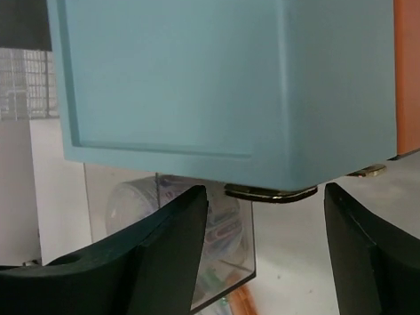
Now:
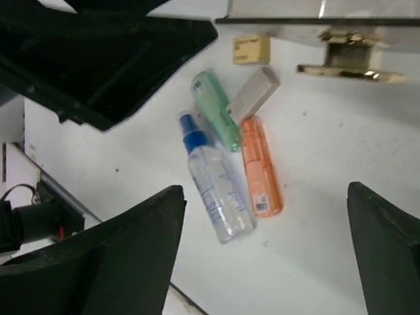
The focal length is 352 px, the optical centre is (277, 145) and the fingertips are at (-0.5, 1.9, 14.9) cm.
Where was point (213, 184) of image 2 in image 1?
out of view
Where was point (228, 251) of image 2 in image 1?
out of view
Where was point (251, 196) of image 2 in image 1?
out of view
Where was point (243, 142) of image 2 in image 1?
[230, 299]
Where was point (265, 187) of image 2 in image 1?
out of view
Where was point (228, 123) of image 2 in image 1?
[214, 279]
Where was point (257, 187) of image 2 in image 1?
out of view
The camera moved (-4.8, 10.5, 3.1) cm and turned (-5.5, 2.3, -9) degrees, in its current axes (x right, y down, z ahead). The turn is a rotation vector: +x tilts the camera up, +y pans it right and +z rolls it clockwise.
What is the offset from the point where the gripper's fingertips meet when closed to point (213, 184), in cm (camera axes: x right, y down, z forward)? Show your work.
Match in image 1: out of view, so can't triangulate
Depth ~ 31.6 cm
Right of the camera = (x - centre x) * depth / focal length = (213 - 277) * 31.6 / 352 = -5.7 cm
Down from the camera = (y - centre y) * depth / focal length = (184 - 145) * 31.6 / 352 = 3.5 cm
Offset = (right, down, depth) - fingertips = (-5.7, 3.5, 31.6) - (-0.5, 1.9, 14.9) = (-5.2, 1.6, 16.7) cm
Would the fingertips close on that exact spot? no
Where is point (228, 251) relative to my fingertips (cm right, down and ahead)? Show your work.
Match in image 1: out of view, so can't triangulate
Depth ~ 34.9 cm
Right of the camera = (x - centre x) * depth / focal length = (228 - 277) * 34.9 / 352 = -4.9 cm
Down from the camera = (y - centre y) * depth / focal length = (251 - 145) * 34.9 / 352 = 10.5 cm
Offset = (right, down, depth) - fingertips = (-4.9, 10.5, 34.9) - (-0.5, 1.9, 14.9) = (-4.4, 8.6, 20.0) cm
Would the fingertips close on that exact spot? no
